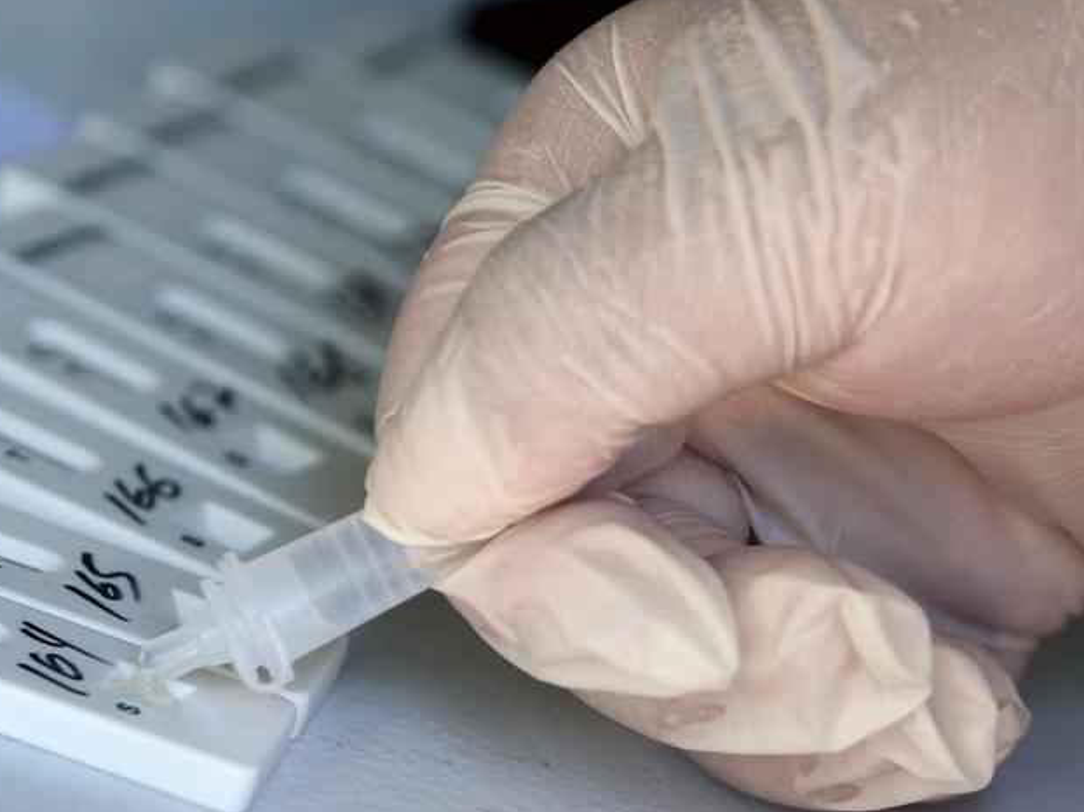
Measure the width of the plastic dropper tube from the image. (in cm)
1.1
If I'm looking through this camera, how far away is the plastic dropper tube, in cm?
39.4
